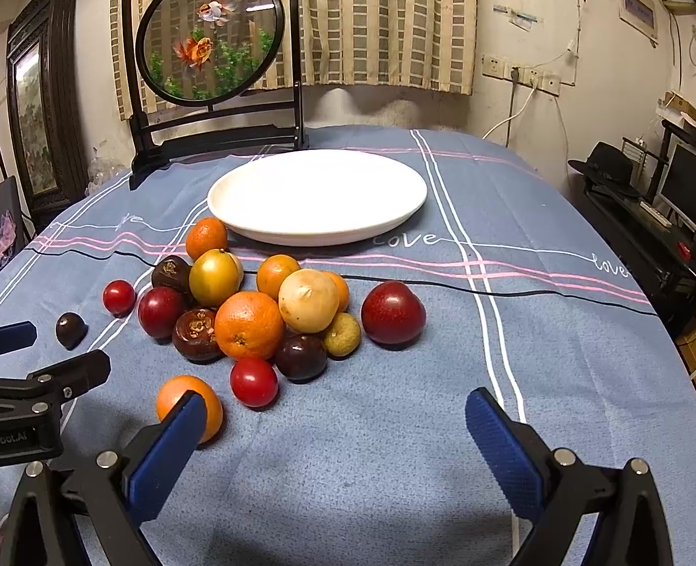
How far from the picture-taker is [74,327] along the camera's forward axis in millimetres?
195

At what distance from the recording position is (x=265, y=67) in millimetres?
441

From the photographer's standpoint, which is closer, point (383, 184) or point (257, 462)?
point (257, 462)

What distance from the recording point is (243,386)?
158mm

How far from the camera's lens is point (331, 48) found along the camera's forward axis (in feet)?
2.927

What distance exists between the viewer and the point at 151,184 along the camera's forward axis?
0.473 meters

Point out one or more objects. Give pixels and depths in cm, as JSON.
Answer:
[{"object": "tablecloth", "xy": [442, 403], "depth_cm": 16.9}]

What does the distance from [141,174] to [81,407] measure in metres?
0.528

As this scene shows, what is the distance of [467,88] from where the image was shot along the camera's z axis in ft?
2.724

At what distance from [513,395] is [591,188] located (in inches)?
47.85

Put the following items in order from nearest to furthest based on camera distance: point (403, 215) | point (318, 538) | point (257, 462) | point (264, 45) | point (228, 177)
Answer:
point (318, 538)
point (257, 462)
point (403, 215)
point (228, 177)
point (264, 45)

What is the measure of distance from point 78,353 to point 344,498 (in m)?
0.243

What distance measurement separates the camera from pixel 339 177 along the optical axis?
42.4 cm

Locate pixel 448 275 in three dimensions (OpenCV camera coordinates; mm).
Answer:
(84, -7, 255)

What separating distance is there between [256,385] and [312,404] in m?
0.036

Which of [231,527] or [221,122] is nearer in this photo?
[231,527]

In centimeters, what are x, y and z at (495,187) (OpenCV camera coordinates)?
(21.1, -13.9, 39.9)

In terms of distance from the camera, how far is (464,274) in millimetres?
255
